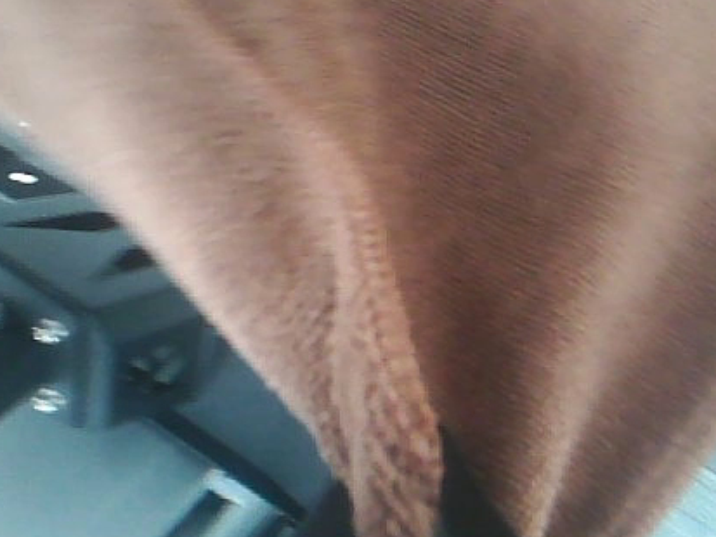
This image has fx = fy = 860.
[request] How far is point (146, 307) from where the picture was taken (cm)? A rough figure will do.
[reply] About 37 cm.
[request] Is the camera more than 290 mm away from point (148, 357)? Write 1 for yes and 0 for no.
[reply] 1
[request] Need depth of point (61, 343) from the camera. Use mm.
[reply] About 354 mm.
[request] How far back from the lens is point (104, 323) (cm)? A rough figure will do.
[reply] About 35 cm.
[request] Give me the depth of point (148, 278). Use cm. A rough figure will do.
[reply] About 38 cm.
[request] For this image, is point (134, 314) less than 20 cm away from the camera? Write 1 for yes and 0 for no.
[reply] 0
